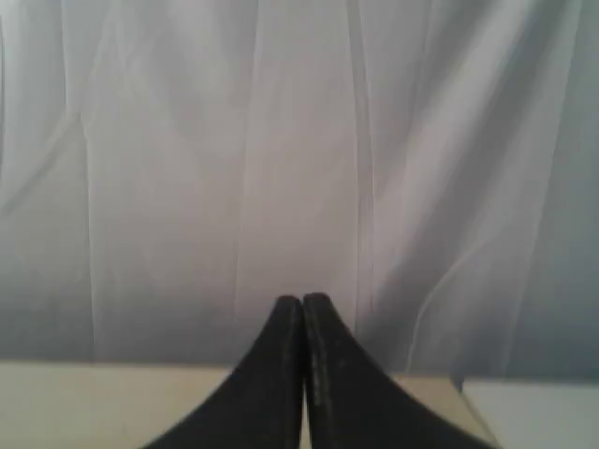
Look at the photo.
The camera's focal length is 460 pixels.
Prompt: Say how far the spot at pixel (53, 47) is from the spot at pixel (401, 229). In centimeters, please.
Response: They're about 63.8 cm apart.

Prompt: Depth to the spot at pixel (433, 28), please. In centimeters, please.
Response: That's 73.1 cm.

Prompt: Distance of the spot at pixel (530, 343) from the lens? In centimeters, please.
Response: That's 93.2 cm.

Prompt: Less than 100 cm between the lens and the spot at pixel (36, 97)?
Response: yes

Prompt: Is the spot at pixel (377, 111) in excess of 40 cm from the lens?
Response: yes

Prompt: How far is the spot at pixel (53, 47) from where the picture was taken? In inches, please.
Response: About 27.7 in from the camera.

